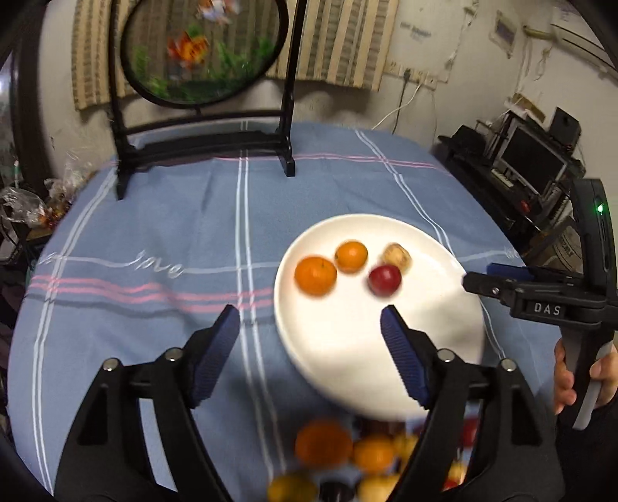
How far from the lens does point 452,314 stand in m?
0.26

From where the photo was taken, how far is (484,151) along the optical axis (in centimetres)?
101.2

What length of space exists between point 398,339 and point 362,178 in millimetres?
394

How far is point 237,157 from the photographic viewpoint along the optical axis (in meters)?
0.46

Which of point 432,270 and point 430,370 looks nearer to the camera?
point 430,370

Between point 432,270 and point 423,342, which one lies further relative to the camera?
point 432,270

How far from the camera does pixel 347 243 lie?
0.27 m

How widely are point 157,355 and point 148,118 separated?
111.8cm

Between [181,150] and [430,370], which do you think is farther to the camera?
[181,150]

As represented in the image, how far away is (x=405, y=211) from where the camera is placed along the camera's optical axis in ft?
1.28

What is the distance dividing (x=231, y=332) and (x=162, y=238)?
0.25 m

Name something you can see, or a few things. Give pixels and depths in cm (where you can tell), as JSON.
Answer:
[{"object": "black stand", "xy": [204, 50]}, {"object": "yellowish pear", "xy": [396, 255], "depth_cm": 27.3}, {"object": "red apple", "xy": [384, 279], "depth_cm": 24.8}, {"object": "white plate", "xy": [386, 355]}, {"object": "screen", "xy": [529, 162]}]

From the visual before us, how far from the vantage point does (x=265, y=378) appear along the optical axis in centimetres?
19.5

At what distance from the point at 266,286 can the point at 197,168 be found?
0.964 feet

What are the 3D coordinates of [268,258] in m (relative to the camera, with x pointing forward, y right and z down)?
(0.288, -0.049, 0.016)

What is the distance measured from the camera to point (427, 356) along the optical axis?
0.07m

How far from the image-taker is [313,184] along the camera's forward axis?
1.376 ft

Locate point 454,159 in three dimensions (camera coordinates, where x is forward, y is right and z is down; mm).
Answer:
(1071, 803, -472)
